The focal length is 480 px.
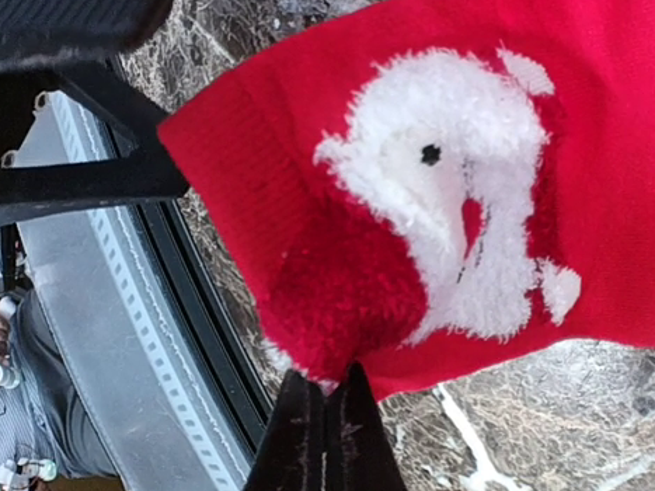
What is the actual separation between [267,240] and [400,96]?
0.030 meters

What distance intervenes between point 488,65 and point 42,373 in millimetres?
955

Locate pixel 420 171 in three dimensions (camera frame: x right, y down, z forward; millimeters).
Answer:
(14, -11, 70)

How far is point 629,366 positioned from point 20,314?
38.28 inches

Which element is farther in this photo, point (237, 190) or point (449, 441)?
point (449, 441)

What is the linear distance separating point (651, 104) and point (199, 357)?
23.4cm

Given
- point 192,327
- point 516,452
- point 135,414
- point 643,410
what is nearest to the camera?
point 643,410

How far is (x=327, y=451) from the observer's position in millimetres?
62

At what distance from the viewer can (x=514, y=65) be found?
0.237 feet

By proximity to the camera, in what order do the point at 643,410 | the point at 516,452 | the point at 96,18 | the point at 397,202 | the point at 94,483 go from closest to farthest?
1. the point at 96,18
2. the point at 397,202
3. the point at 643,410
4. the point at 516,452
5. the point at 94,483

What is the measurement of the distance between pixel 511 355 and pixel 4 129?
137 mm

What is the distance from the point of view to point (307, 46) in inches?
2.75

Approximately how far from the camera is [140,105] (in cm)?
10.4

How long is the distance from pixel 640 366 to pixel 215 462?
0.844 ft

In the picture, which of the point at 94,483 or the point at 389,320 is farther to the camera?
the point at 94,483

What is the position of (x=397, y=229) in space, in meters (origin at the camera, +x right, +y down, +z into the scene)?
(0.011, -0.002, 0.073)

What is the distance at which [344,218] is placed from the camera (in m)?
0.075

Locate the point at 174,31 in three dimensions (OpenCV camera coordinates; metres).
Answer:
(-0.063, -0.088, 0.179)

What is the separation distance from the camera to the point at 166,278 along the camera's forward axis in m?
0.251

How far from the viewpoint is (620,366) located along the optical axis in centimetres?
9.5

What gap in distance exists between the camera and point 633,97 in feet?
0.234

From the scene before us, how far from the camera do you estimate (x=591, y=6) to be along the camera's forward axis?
0.224 feet

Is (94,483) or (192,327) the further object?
(94,483)
